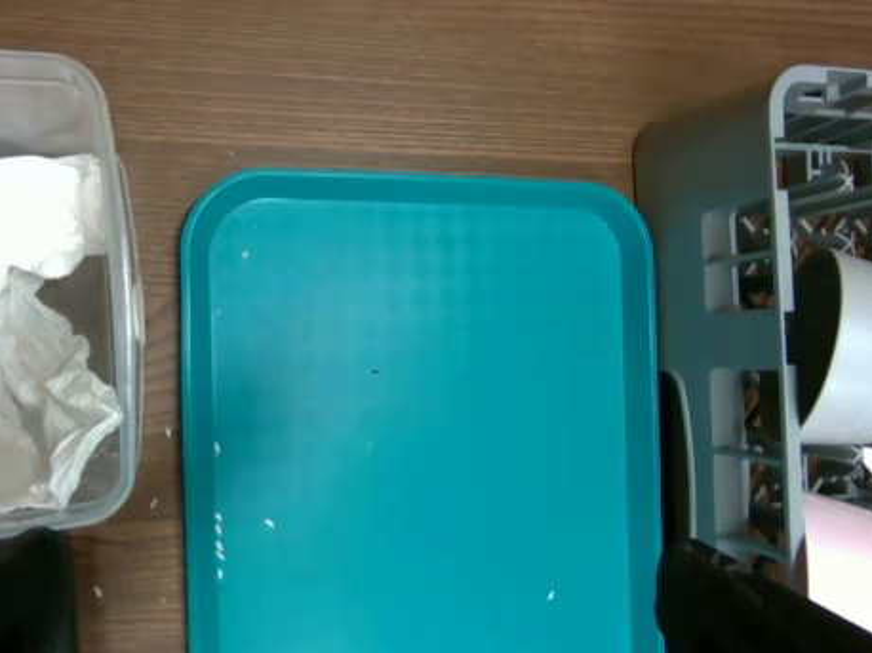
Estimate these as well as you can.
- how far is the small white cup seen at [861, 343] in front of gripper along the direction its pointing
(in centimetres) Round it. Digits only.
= 21
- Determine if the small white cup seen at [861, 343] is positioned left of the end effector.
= no
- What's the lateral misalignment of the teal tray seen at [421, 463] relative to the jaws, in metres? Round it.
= right: 0.03
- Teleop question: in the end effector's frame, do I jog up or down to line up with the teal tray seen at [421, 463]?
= down
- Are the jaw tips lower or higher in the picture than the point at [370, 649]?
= higher
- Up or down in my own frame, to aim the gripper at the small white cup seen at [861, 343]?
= down
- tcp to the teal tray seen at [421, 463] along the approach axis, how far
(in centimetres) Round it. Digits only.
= 24
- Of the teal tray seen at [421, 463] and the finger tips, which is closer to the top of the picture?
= the teal tray seen at [421, 463]
